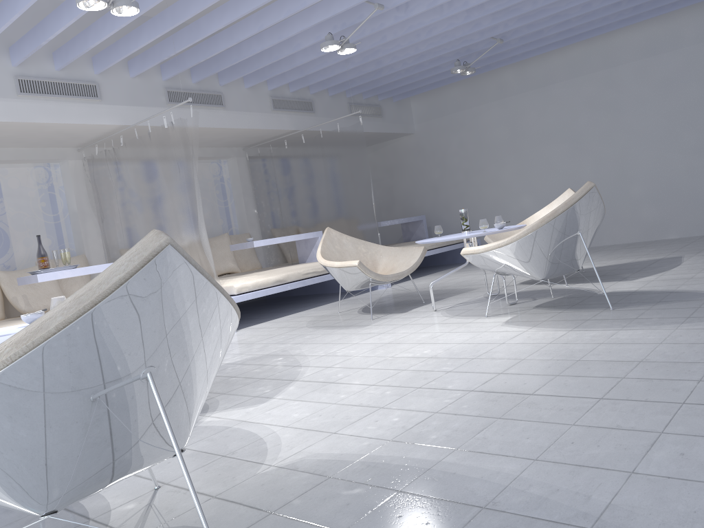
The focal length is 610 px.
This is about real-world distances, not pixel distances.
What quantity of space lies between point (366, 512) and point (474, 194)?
765cm

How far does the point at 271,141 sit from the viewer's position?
25.9 ft

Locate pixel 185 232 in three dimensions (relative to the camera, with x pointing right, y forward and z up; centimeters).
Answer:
(-145, 533, 28)

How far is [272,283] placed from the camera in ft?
18.1

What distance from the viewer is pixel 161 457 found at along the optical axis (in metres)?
1.47

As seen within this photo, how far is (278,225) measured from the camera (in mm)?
7764

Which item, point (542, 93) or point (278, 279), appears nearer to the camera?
point (278, 279)

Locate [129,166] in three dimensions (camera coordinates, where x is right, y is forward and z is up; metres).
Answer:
(-2.08, 5.69, 0.91)

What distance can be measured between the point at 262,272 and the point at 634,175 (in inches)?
181

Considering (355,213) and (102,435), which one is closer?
(102,435)

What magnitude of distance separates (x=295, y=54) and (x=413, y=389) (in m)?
4.65

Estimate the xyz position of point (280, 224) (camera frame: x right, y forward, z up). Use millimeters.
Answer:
(-912, 7735, 502)

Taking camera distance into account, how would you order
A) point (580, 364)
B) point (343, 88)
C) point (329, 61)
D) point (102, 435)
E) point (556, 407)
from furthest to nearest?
1. point (343, 88)
2. point (329, 61)
3. point (580, 364)
4. point (556, 407)
5. point (102, 435)

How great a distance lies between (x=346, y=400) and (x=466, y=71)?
17.2 feet

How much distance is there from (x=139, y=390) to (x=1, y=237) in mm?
5498

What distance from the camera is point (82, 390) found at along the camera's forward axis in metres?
1.18

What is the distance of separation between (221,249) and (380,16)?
11.0 ft

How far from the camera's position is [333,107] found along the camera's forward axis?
311 inches

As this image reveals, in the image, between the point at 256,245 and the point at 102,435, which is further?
the point at 256,245

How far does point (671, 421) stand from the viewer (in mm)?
1767

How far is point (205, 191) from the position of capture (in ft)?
25.4

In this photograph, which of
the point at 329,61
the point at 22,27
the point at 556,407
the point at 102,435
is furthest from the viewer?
the point at 329,61

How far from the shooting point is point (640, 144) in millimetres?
7274
